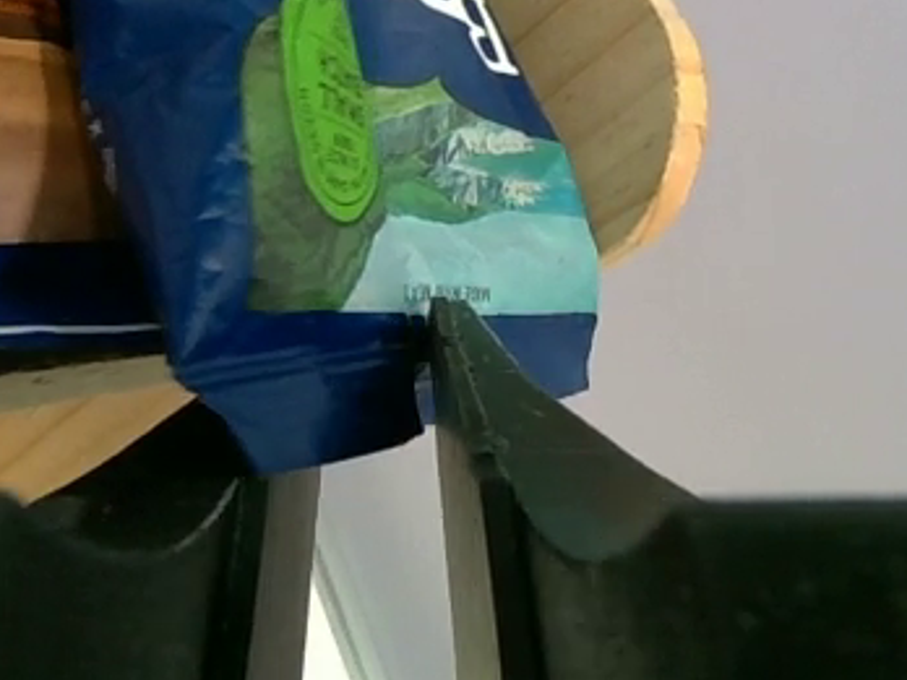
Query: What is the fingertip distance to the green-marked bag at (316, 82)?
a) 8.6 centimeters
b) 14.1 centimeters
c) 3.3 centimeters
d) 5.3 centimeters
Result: d
